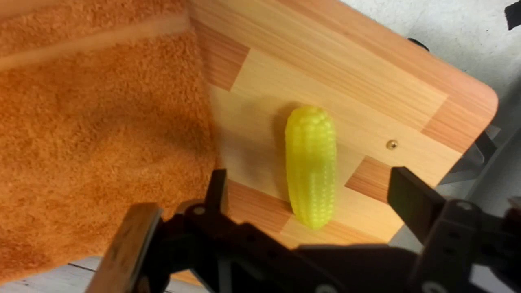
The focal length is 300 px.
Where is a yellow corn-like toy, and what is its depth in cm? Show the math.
Pixel: (310, 167)
Endpoints: (285, 167), (336, 166)
Span in the image = sqrt((336 - 285)^2 + (167 - 166)^2) = 51 px
Actual span: about 3.5 cm
Depth = focal length * actual span / span in the image = 300 * 3.5 / 51 = 20.6 cm
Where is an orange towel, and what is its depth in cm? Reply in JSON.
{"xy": [106, 122], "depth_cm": 18.1}
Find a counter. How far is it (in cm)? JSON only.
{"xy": [357, 97], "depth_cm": 20.8}
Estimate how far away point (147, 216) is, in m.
0.109
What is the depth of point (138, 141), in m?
0.190
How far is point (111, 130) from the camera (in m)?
0.184
